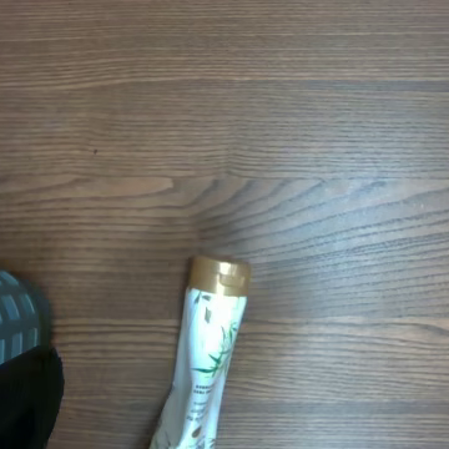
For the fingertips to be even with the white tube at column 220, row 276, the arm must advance 18.4 cm.
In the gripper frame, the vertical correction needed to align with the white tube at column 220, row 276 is 9.4 cm down.
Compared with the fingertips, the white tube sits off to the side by 3.7 cm to the left.
